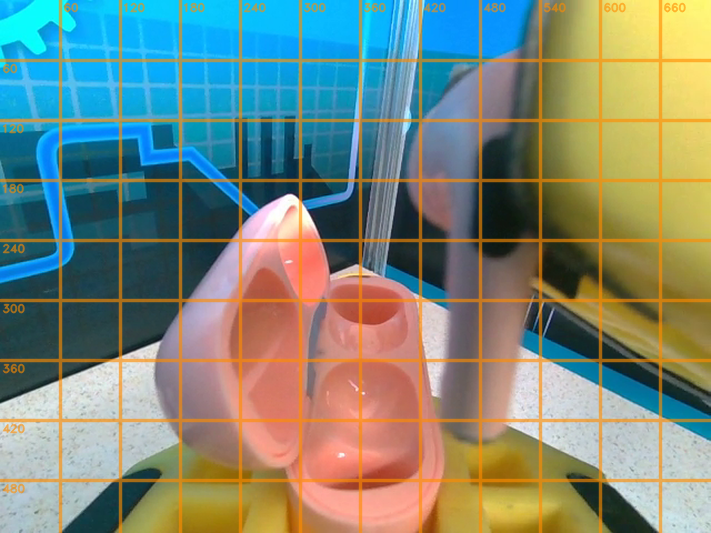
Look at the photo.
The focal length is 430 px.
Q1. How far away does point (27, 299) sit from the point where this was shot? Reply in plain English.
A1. Around 472 millimeters.

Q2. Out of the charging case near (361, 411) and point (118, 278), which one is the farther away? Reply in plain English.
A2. Looks like point (118, 278).

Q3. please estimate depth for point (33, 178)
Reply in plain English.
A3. Its depth is about 437 millimeters.

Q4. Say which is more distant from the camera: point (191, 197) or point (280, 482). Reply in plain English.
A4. Point (191, 197) is further.

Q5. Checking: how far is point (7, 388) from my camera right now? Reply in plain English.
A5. 490 millimeters.

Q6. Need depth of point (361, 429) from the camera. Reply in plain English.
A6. That's 67 millimeters.

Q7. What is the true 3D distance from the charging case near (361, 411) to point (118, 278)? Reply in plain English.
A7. I'd say 556 millimeters.

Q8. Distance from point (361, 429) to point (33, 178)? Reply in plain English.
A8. That's roughly 509 millimeters.

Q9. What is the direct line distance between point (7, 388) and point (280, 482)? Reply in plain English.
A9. ~588 millimeters

